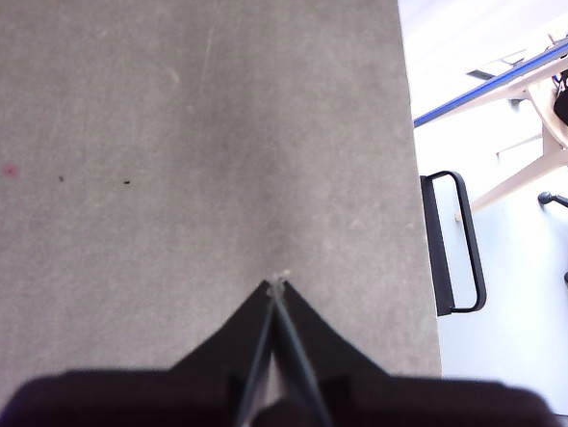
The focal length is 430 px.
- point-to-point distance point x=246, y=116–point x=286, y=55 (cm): 10.3
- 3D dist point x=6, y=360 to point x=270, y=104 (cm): 34.4
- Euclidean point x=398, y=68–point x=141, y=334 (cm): 48.6
